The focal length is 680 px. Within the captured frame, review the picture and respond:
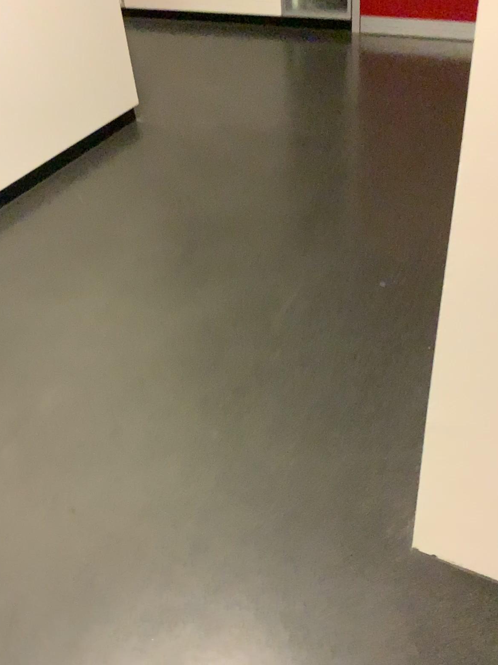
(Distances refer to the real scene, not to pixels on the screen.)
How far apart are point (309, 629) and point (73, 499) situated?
656 mm

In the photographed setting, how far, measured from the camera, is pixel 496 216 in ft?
3.02

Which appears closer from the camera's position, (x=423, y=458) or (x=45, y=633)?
(x=423, y=458)

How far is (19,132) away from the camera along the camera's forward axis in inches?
111

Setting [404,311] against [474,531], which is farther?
[404,311]

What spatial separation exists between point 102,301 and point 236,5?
10.0 ft

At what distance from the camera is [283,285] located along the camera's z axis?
2.28 meters

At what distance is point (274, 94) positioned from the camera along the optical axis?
11.9ft

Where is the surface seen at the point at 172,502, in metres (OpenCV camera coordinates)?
(-0.18, 0.41, 1.62)

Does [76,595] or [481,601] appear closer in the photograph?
[481,601]

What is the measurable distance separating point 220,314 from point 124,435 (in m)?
0.56

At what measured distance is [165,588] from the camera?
145 centimetres

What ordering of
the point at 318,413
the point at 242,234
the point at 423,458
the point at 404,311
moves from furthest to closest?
the point at 242,234 > the point at 404,311 > the point at 318,413 > the point at 423,458

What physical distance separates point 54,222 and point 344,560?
1.88 meters

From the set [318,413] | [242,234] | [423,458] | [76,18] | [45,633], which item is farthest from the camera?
[76,18]

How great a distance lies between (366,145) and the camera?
10.1 feet

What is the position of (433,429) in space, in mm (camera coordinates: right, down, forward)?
(334, 175, 1230)

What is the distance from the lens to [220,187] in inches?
113

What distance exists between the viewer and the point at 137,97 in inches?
146

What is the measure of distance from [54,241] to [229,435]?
1.28 m

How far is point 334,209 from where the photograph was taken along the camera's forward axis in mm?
2646

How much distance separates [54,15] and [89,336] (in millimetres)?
1517

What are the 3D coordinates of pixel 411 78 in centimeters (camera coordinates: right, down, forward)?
(87, -136, 366)
